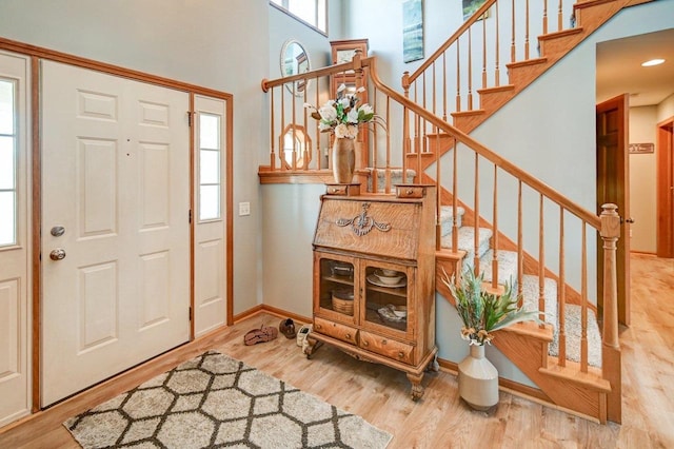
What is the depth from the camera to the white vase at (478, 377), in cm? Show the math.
Opposite edges: (476, 344), (478, 409)
True size across the view ≈ 36.5 cm
Size in the image = √((478 − 476)² + (409 − 344)²) = 65 px
Focal length ≈ 340 px
Distance from the camera = focal length × true size / size in the image = 340 × 36.5 / 65 = 190.9 cm
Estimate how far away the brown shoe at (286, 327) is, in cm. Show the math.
Opposite edges: (288, 317), (288, 338)
True size across the view ≈ 17.9 cm
Size in the image = 338 − 317 = 21 px
Distance from the camera = focal length × true size / size in the image = 340 × 17.9 / 21 = 289.8 cm
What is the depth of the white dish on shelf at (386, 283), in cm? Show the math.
Opposite edges: (367, 279), (406, 283)
True size across the view ≈ 25.7 cm
Size in the image = √((406 − 367)² + (283 − 279)²) = 39 px
Distance from the camera = focal length × true size / size in the image = 340 × 25.7 / 39 = 224.1 cm
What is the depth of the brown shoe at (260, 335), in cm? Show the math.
Opposite edges: (243, 338), (278, 331)
True size across the view ≈ 29.2 cm
Size in the image = √((278 − 243)² + (338 − 331)²) = 36 px
Distance from the camera = focal length × true size / size in the image = 340 × 29.2 / 36 = 275.8 cm
